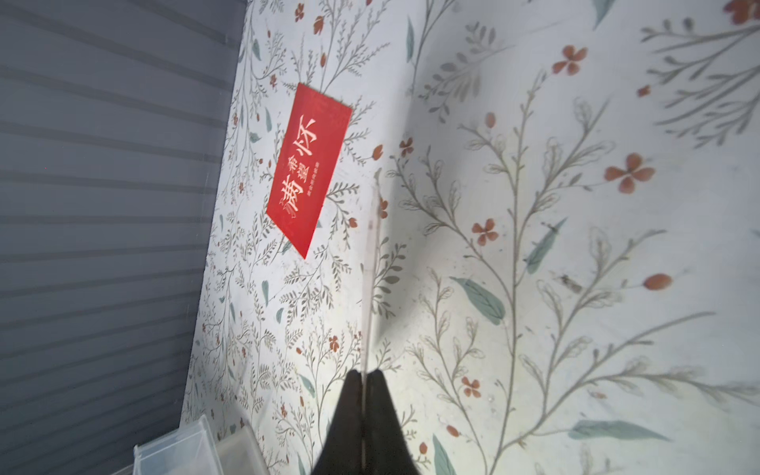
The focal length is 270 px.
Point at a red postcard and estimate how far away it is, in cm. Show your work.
Pixel: (318, 126)
Endpoints: (285, 236), (325, 96)
Size in the image = √((325 - 285)² + (236 - 96)²) = 146 px
True size ≈ 14.1 cm
Distance from the camera = focal length · true size / size in the image = 270 · 14.1 / 146 = 26.1 cm
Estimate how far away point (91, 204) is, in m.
0.376
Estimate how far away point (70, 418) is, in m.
0.522
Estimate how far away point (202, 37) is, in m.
0.360
